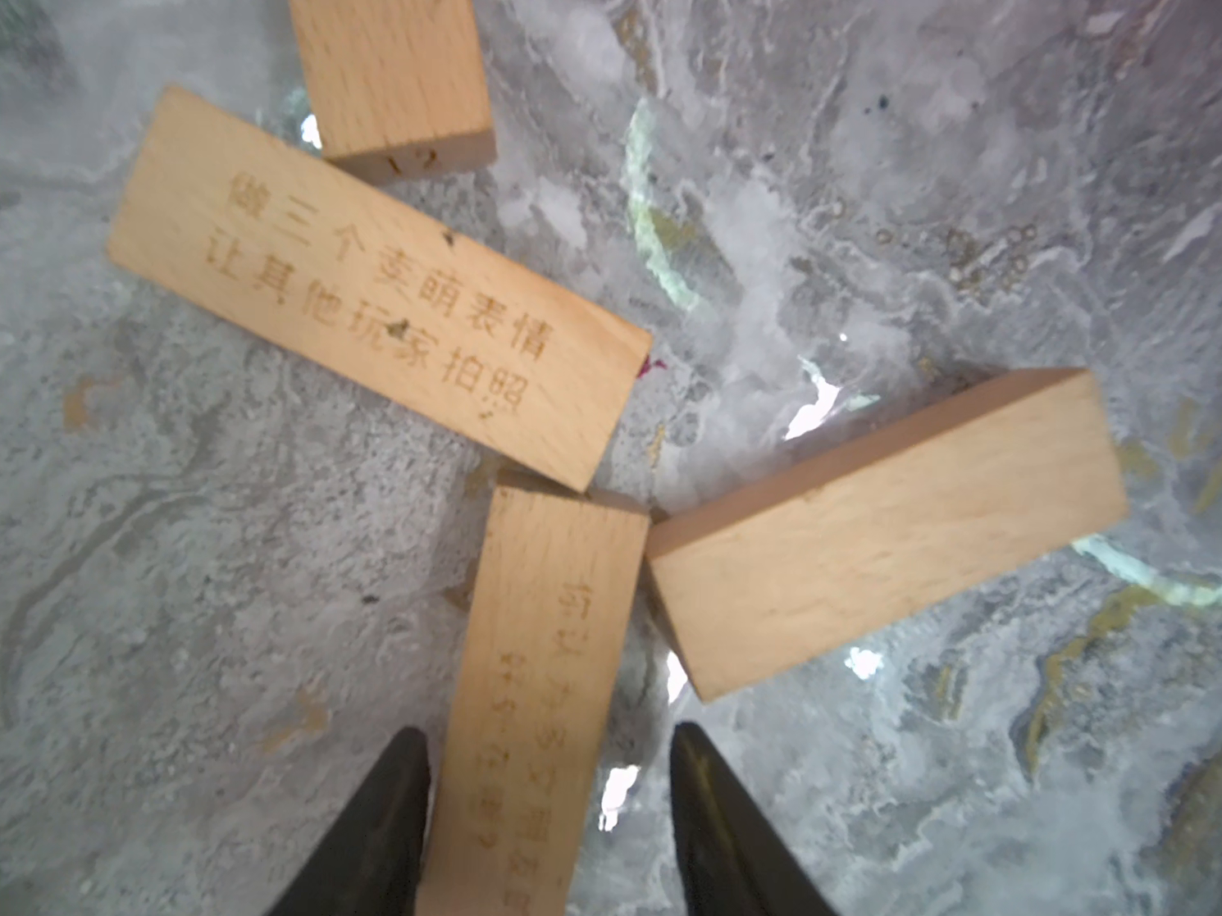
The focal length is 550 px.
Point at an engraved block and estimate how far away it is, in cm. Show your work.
Position in the image: (541, 678)
Edge pixels: (452, 702), (603, 734)
Apparent span = sqrt((603 - 452)^2 + (734 - 702)^2) = 154 px
True span: about 2.5 cm
Distance = focal length * true span / apparent span = 550 * 2.5 / 154 = 8.9 cm
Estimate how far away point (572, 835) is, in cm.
9.0
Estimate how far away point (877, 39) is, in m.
0.093
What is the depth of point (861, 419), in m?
0.099
